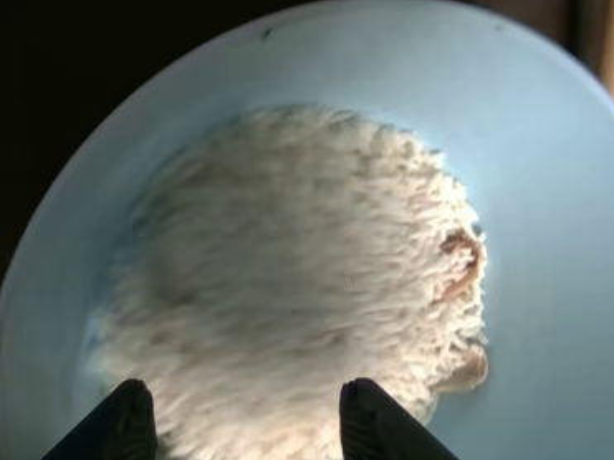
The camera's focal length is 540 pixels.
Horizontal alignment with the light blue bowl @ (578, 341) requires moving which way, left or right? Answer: To bring the tool in line with the light blue bowl @ (578, 341), nudge it right.
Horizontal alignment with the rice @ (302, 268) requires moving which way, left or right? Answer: To bring the tool in line with the rice @ (302, 268), nudge it right.
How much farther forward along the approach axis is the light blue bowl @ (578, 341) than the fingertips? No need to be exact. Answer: The remaining forward travel before the fingers are even with the light blue bowl @ (578, 341) is 0.03m.
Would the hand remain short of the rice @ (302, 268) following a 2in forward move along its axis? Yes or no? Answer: No.
